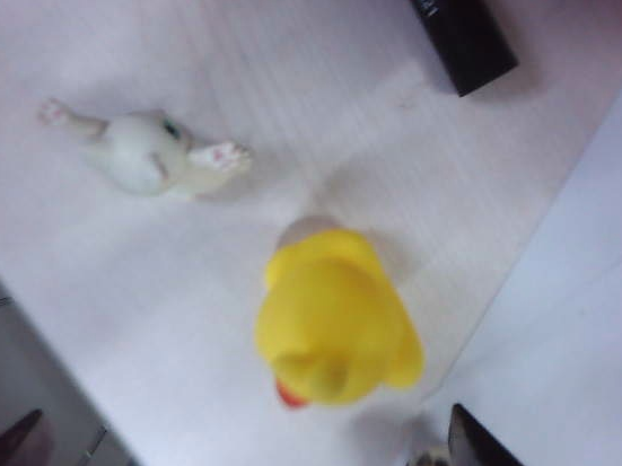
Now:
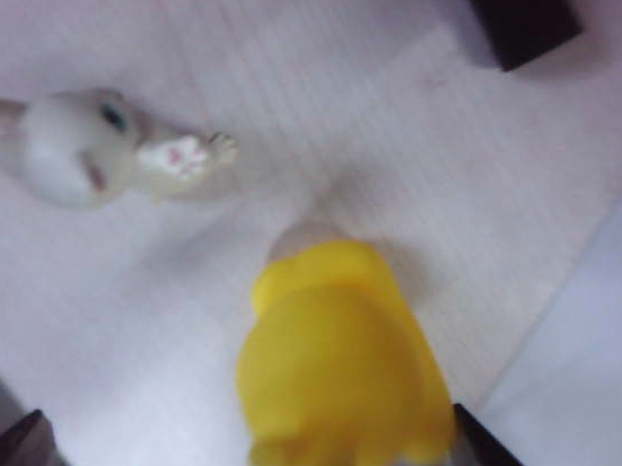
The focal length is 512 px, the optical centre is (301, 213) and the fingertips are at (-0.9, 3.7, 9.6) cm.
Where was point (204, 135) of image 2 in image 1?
[235, 143]
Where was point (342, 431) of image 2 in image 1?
[338, 354]
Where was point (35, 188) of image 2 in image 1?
[116, 180]
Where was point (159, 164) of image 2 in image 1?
[206, 161]
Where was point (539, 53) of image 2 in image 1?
[486, 82]
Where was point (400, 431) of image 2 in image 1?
[380, 361]
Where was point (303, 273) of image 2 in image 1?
[306, 255]
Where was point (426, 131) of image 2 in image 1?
[401, 144]
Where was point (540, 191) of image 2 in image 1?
[492, 191]
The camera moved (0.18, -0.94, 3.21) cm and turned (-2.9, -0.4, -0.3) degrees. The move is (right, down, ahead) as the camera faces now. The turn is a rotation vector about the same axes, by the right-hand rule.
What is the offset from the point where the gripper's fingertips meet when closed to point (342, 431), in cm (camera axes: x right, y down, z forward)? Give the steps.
In image 1: (338, 354)
Lens distortion: small
With the camera's turn undone = (338, 354) rotated by (2.9, 0.4, 0.3) degrees = (340, 327)
Parallax in y = 327 − 431 = -104 px
Pixels from centre = 327 − 213 = 114 px
Depth = (focal length × move down − pixels from centre × move ahead) / parallax = (512 × (-0.94) − 114 × 3.21) / (-104) = (-481.28 − 365.94) / (-104) = -847.22 / (-104) = 8.1 cm
Right of the camera = (x − centre x) × depth / focal length = (342 − 301) × 8.1 / 512 = 0.6 cm
Down from the camera = (y − centre y) × depth / focal length = (431 − 213) × 8.1 / 512 = 3.4 cm
From the fingertips = (right, down, depth) − fingertips = (0.6, 3.4, 8.1) − (-0.9, 3.7, 9.6) = (1.5, -0.3, -1.5) cm
Between the fingers? yes
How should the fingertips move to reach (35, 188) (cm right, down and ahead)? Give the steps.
In image 1: (116, 180)
Lens distortion: small
With the camera's turn undone = (116, 180) rotated by (2.9, 0.4, 0.3) degrees = (119, 153)
Parallax in x = 119 − 35 = 84 px
Pixels from centre = 119 − 301 = -182 px
Depth = (focal length × move right − pixels from centre × move ahead) / parallax = (512 × 0.18 − (-182) × 3.21) / 84 = (92.16 − (-584.22)) / 84 = 676.38 / 84 = 8.1 cm
Right of the camera = (x − centre x) × depth / focal length = (35 − 301) × 8.1 / 512 = -4.2 cm
Down from the camera = (y − centre y) × depth / focal length = (188 − 213) × 8.1 / 512 = -0.4 cm
From the fingertips = (right, down, depth) − fingertips = (-4.2, -0.4, 8.1) − (-0.9, 3.7, 9.6) = (-3.3, -4.1, -1.5) cm
Between the fingers? no
